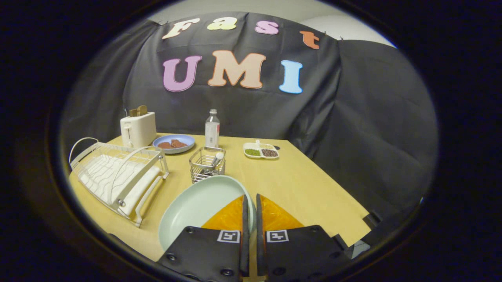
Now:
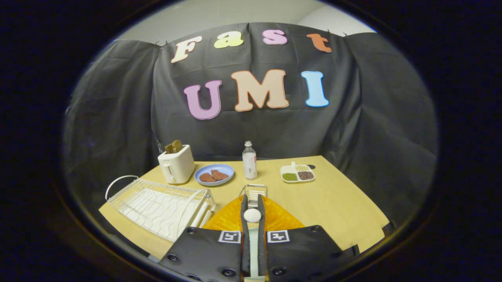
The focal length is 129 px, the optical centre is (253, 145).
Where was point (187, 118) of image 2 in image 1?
[159, 89]
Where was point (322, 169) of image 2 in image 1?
[288, 151]
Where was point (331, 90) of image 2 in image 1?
[306, 81]
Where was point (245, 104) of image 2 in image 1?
[218, 80]
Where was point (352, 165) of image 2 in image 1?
[319, 154]
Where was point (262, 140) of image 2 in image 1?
[229, 117]
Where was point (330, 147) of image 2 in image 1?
[297, 134]
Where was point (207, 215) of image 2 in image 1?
[156, 181]
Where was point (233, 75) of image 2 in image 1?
[214, 52]
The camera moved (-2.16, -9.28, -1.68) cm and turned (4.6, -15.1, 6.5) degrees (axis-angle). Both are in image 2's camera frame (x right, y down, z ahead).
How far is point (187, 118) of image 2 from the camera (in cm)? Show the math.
Same point in image 1: (159, 89)
Lens distortion: too large to triangulate
Estimated depth ≈ 84.1 cm
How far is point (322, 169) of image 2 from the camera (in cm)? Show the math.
Same point in image 1: (288, 151)
Lens distortion: too large to triangulate
Estimated depth ≈ 59.8 cm
